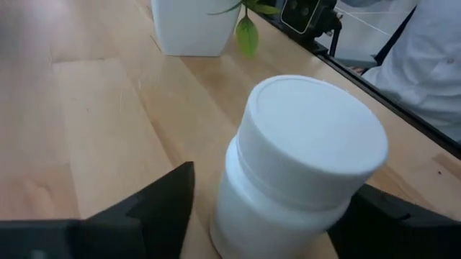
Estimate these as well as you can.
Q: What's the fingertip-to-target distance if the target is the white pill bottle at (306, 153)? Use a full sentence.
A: From the fingertips, the distance to the white pill bottle at (306, 153) comes to 64 mm.
